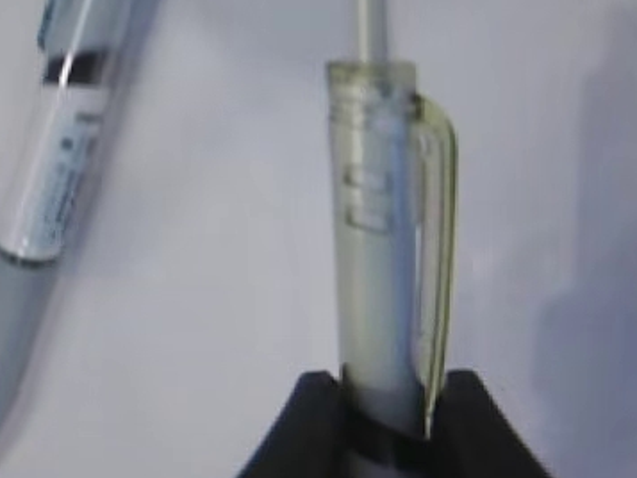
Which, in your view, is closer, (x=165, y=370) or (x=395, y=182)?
(x=395, y=182)

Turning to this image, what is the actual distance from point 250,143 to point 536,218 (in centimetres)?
5.6

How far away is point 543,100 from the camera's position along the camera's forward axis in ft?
0.505

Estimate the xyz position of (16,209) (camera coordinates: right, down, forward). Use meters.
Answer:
(-0.056, -0.006, 0.169)

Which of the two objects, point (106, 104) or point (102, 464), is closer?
point (106, 104)

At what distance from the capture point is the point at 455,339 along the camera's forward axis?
172 mm

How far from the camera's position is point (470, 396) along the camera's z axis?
10.6cm

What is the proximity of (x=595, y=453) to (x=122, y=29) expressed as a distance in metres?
0.122

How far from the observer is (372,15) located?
0.154 m

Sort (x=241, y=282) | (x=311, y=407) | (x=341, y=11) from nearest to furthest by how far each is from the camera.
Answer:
(x=311, y=407)
(x=341, y=11)
(x=241, y=282)

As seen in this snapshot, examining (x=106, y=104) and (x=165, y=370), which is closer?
(x=106, y=104)

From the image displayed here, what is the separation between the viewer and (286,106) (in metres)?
0.163

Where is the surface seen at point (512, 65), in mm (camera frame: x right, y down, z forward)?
(35, -31, 153)

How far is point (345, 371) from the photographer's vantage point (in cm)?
11.6

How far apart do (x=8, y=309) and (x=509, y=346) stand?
9.8 cm

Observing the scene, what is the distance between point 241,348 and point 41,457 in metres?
0.053

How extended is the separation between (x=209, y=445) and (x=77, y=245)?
50mm

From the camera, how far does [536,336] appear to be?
6.63 inches

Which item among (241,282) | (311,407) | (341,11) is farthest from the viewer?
(241,282)

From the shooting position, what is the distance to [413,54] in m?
0.155

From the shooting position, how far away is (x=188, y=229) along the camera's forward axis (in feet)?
0.574

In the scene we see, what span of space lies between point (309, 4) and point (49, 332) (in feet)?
0.287

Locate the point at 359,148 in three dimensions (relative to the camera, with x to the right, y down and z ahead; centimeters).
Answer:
(0.5, -1.1, 10.6)
